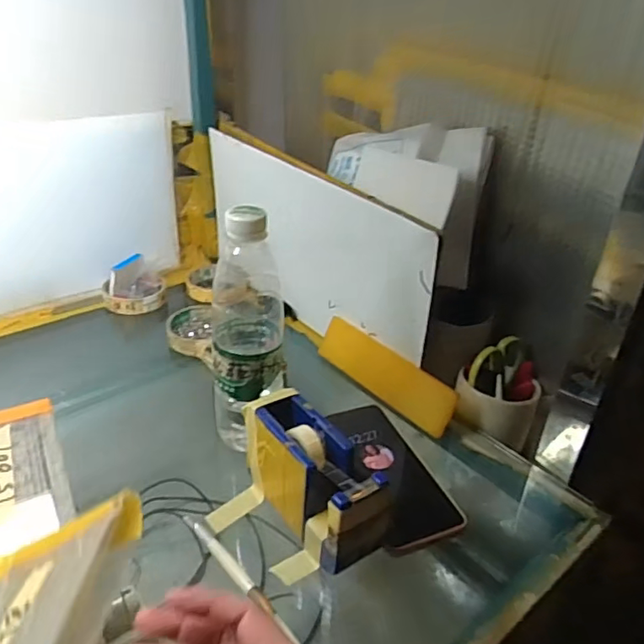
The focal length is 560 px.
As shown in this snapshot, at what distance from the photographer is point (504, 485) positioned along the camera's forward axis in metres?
0.568

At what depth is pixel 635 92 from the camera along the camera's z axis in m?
0.461

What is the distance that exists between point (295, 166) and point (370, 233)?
15.4 cm

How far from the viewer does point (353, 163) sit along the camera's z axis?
0.703 metres

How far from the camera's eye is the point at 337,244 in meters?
0.645

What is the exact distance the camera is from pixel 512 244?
604 mm

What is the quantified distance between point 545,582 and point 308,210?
0.446 metres

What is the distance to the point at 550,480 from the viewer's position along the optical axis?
52.8cm

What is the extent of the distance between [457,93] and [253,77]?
455 mm

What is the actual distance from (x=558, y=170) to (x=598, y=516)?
1.042ft

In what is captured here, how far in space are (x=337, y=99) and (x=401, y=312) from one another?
1.291 ft

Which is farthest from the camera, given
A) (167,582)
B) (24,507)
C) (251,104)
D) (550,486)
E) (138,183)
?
(251,104)

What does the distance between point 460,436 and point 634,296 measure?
0.777 ft

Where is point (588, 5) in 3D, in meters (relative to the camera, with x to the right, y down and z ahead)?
(0.229, -0.271, 0.483)

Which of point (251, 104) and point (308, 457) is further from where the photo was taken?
point (251, 104)

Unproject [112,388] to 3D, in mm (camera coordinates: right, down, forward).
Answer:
(-328, 104, 882)

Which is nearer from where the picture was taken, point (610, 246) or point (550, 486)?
point (610, 246)

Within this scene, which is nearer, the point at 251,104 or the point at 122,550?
the point at 122,550

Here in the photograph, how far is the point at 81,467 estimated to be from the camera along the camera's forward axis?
0.862 metres

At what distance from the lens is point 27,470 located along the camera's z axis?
1.644 ft

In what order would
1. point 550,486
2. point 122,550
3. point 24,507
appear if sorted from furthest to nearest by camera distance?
point 550,486 → point 24,507 → point 122,550

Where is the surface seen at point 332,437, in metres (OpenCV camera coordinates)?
(0.008, 0.089, 0.439)

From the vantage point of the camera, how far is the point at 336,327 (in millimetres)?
668
